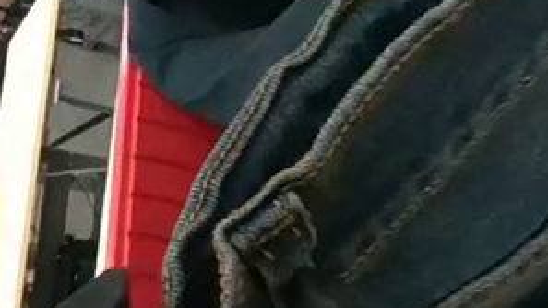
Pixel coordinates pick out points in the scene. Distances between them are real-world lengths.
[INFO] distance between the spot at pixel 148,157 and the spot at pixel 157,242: 0.070 m
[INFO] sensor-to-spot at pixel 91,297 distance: 0.087 m
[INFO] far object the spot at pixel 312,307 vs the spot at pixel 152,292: the spot at pixel 152,292
